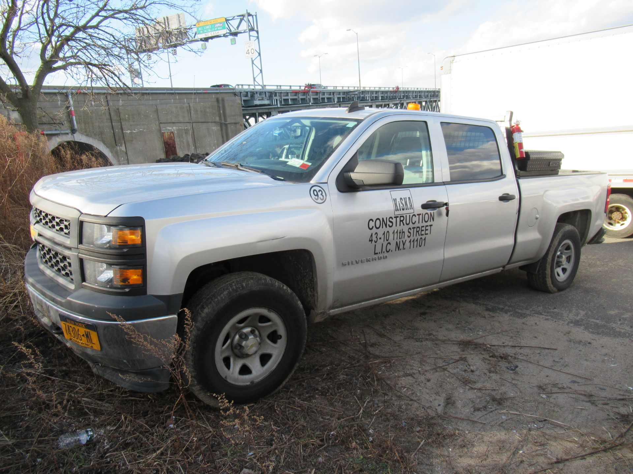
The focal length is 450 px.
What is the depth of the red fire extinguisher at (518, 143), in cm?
454.7
